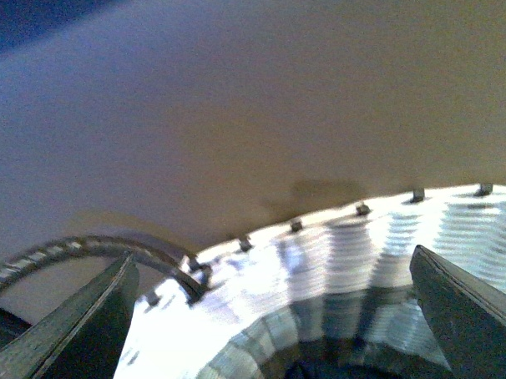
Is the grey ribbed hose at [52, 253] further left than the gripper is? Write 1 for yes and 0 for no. 1
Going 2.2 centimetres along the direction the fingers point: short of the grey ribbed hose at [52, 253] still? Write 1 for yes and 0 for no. 1
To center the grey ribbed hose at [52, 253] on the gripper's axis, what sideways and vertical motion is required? 10.3 centimetres left / 4.6 centimetres down
